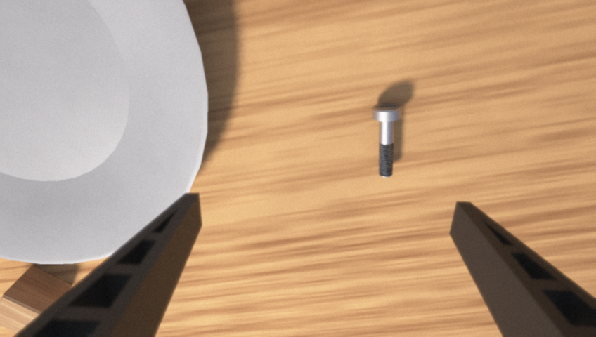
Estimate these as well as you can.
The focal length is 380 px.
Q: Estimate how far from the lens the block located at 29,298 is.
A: 25.1 centimetres.
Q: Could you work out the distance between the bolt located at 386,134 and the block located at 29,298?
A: They're about 25.1 centimetres apart.
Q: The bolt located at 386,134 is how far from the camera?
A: It's 20.1 centimetres away.
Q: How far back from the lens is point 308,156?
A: It's roughly 22.1 centimetres from the lens.
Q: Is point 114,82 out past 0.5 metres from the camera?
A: No
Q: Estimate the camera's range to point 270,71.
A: It's roughly 20.1 centimetres from the lens.
